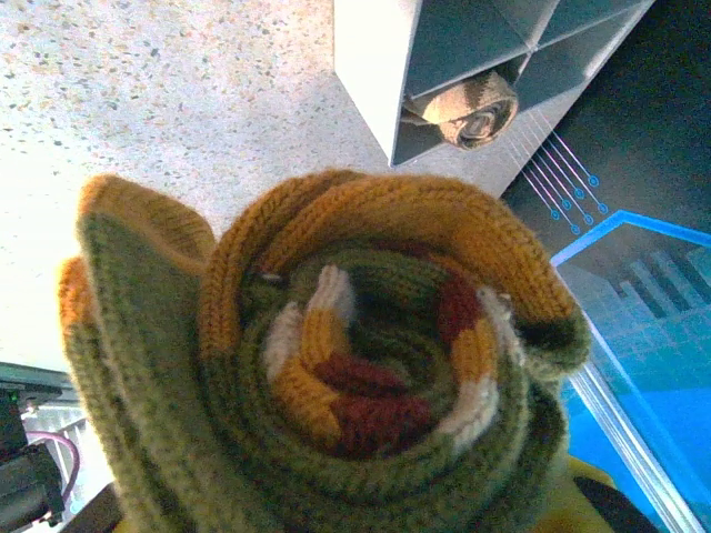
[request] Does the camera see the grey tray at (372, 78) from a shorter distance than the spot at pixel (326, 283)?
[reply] Nope.
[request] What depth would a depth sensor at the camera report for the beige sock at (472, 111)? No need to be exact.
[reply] 22 cm.
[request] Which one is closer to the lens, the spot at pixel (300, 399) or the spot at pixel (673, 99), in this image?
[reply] The spot at pixel (300, 399).
